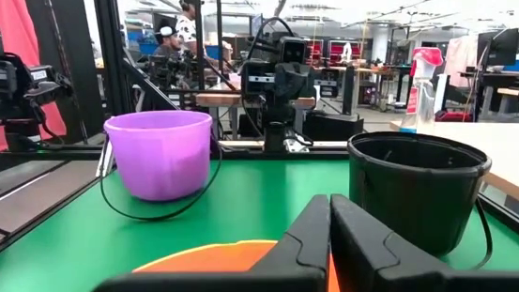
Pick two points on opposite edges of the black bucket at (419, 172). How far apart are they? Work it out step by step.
Actual size ≈ 15.4 cm
Opposite edges: (350, 158), (471, 208)
Size in the image = sqrt((471 - 350)^2 + (208 - 158)^2) = 131 px
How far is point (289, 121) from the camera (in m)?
0.764
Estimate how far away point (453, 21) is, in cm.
435.5
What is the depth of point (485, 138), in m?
0.963
